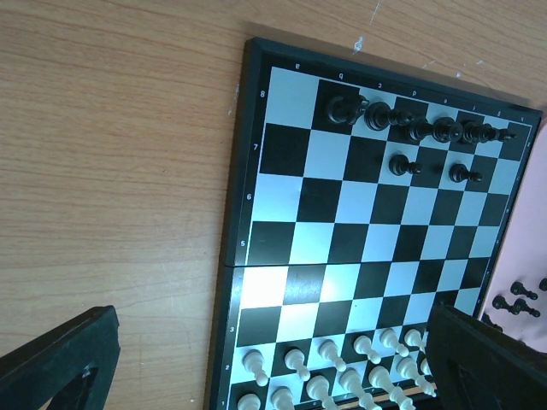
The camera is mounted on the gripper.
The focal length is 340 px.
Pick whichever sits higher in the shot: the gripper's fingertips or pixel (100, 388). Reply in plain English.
The gripper's fingertips are higher in the shot.
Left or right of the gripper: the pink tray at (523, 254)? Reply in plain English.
Compared with the jaws, the pink tray at (523, 254) is off to the right.
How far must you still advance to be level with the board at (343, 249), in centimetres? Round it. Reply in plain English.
The forward offset of the board at (343, 249) from the gripper's fingertips along the tool axis is 14 centimetres.
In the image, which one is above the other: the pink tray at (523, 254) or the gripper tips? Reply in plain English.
The pink tray at (523, 254) appears above the gripper tips in the image.
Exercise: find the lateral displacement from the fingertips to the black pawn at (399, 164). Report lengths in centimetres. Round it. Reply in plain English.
The sideways correction needed to align the end effector with the black pawn at (399, 164) is 9 centimetres right.
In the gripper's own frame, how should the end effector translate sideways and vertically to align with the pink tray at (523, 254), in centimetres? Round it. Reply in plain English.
To center the pink tray at (523, 254) on the tool axis, the gripper moves 28 centimetres right and 13 centimetres down.
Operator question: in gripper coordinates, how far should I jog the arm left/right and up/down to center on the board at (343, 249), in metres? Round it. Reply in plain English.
In the end effector's frame, pointing the fingers straight at the board at (343, 249) calls for a shift of 0.05 metres right and 0.06 metres down.
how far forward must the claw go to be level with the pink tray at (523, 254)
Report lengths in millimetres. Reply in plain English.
The pink tray at (523, 254) lies ahead of the gripper tips, along the gripper axis, by 243 millimetres.
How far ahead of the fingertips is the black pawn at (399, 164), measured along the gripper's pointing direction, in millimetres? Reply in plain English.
In the gripper's forward direction, the gap from the tips to the black pawn at (399, 164) measures 164 millimetres.
